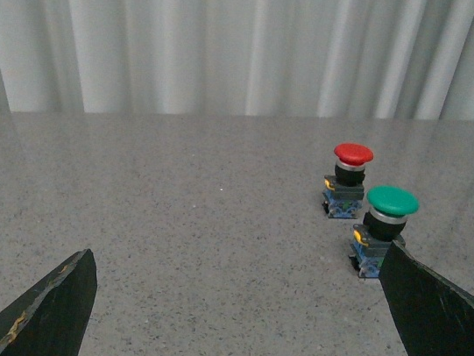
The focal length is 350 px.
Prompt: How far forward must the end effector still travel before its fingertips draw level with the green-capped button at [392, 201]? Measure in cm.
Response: Estimated 15.2 cm.

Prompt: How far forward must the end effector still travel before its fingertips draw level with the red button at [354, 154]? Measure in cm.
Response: Estimated 23.7 cm.

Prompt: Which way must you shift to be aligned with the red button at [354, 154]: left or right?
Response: Should be right.

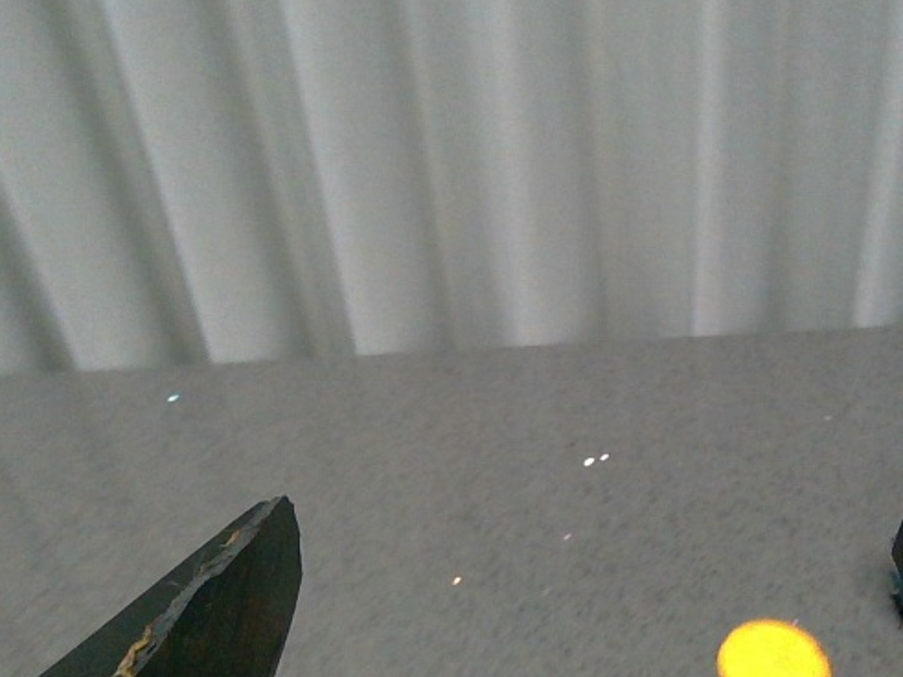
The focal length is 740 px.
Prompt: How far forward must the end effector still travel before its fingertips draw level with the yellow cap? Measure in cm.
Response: Estimated 9.3 cm.

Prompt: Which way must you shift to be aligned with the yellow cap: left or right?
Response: Should be right.

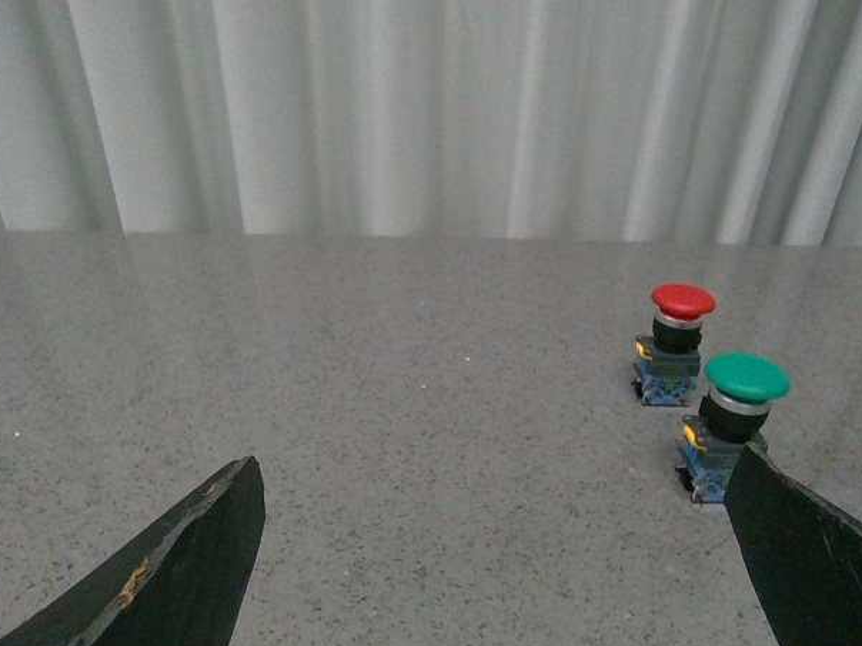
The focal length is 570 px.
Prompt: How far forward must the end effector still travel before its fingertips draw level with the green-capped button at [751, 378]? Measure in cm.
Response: Estimated 15.2 cm.

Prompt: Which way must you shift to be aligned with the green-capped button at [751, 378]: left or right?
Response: Should be right.

